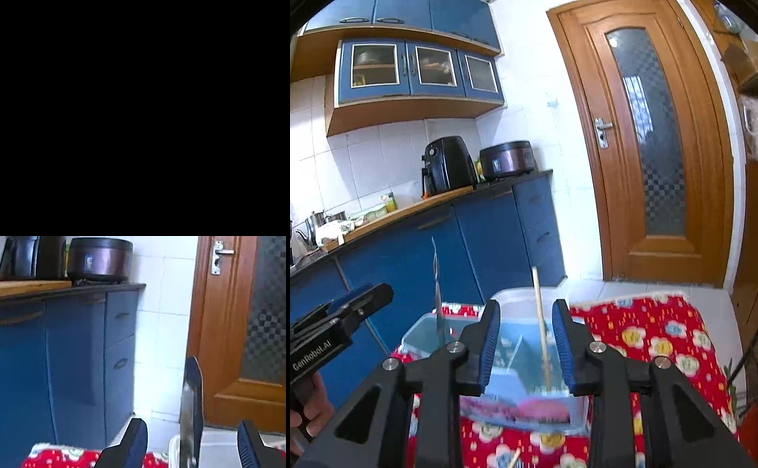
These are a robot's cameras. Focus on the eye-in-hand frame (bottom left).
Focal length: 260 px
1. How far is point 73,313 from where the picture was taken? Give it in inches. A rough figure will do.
That's 32 inches.
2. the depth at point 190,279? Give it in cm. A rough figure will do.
It's about 129 centimetres away.
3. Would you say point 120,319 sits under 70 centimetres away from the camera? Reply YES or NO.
NO.
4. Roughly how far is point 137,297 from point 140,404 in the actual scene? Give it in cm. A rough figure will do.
64 centimetres or so.
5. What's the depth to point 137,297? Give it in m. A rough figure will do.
Point 137,297 sits about 1.36 metres away.
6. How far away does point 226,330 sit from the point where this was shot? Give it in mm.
It's roughly 1297 millimetres from the lens.
